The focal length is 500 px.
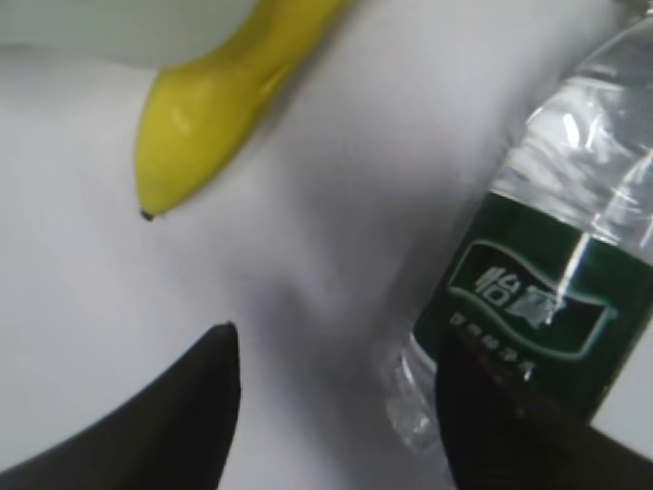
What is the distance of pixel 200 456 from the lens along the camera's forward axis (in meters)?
0.091

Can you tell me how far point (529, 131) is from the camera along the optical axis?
15.8 cm

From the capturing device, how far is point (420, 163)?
0.184m

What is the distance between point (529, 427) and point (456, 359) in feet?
0.090

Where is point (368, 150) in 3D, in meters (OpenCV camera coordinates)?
(0.015, -0.027, 0.181)

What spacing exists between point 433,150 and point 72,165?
0.417ft

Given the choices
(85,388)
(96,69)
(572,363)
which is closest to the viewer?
(572,363)

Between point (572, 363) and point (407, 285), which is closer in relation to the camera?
point (572, 363)

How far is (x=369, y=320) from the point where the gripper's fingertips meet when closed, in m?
0.075

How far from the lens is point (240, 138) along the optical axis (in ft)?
0.511

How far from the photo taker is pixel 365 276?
0.623ft

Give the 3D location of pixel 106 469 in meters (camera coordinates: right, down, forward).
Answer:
(-0.028, 0.031, 0.064)

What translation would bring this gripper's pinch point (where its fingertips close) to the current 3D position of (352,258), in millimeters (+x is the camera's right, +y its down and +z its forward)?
(7, -19, 68)

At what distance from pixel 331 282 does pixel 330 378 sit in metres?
0.039

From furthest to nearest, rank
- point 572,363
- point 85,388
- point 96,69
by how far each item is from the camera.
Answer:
point 85,388 → point 96,69 → point 572,363

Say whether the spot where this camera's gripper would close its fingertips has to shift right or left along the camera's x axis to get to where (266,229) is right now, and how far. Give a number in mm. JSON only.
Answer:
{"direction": "left", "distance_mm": 25}

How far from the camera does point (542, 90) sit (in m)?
0.182

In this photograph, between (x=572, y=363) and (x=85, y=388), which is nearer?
(x=572, y=363)

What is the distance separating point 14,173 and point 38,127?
0.71 inches

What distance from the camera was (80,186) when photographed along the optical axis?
0.579 feet

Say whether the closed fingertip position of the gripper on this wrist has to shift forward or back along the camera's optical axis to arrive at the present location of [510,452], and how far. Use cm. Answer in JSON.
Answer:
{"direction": "back", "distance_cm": 4.4}

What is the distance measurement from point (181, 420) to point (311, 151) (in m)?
0.116

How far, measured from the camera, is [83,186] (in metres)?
0.177

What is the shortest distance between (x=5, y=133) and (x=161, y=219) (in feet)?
0.191

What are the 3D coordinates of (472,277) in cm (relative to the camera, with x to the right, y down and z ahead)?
(4.6, 1.6, 15.8)

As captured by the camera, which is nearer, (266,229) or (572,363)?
(572,363)

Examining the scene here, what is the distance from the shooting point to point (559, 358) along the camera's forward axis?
0.456ft
